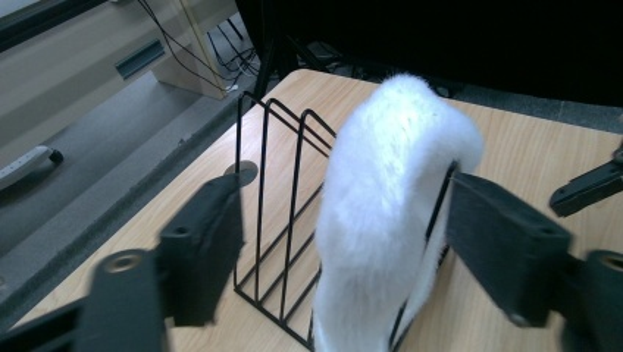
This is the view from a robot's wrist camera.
Say which is nearer to the lens: the spot at (462, 79) or the spot at (219, 329).
the spot at (219, 329)
So how far away from us is the spot at (241, 74) in this picture? Round it.
6 feet
What depth does the camera see the spot at (301, 324) at? Round it.
1 foot
How long would a straight line from the spot at (241, 74) to the spot at (219, 329) be? Round it.
5 feet
At what distance from the camera does the spot at (190, 118) appear? Round it.
5 feet
What depth would a depth sensor at the camera report for the spot at (185, 82)? Round it.
6 feet
dist the spot at (185, 82) to the spot at (178, 266)? Round it.
6 feet
Give the 3D distance separating the spot at (301, 324) and the spot at (462, 79). Round it.
4 feet
